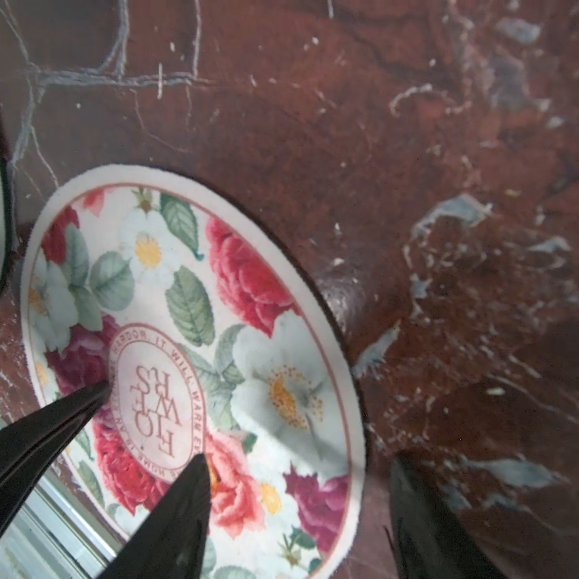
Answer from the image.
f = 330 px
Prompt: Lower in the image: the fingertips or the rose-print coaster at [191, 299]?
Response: The fingertips are lower in the image.

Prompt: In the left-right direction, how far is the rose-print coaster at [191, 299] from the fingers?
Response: About 0.038 meters to the left, I think.

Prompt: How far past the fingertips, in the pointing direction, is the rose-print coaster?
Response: 0.038 meters.

